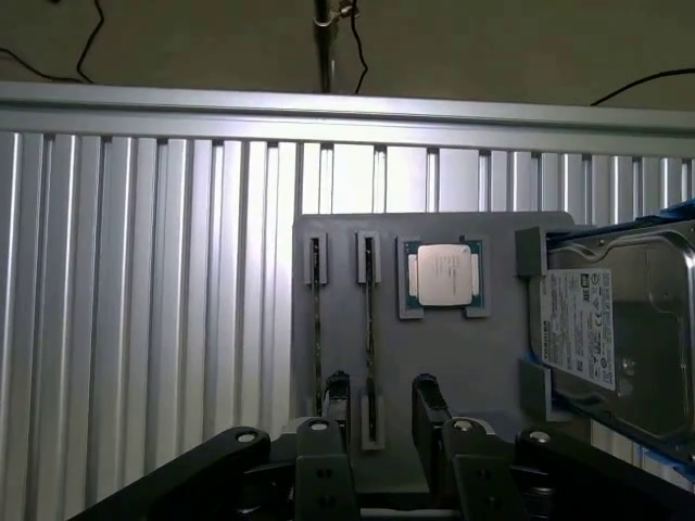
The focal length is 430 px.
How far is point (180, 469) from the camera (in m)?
0.085
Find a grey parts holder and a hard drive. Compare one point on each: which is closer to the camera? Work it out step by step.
Grey parts holder: at (471, 355), depth ≈ 30.5 cm
Hard drive: at (611, 304), depth ≈ 21.2 cm
Depths: 21.2 < 30.5
Answer: hard drive
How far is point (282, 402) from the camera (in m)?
0.307
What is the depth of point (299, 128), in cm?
31.7
